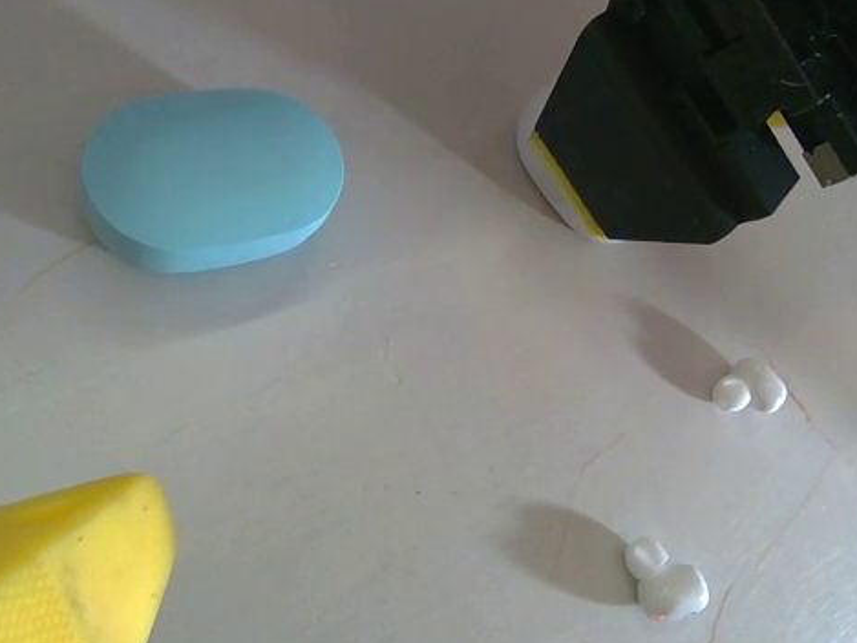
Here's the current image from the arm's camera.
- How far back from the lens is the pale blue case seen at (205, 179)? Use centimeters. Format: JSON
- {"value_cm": 16}
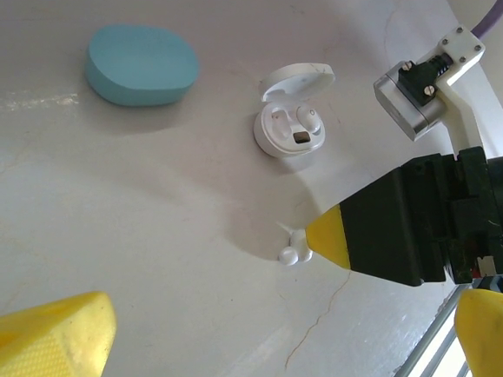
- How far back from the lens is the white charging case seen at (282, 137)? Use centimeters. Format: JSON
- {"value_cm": 23}
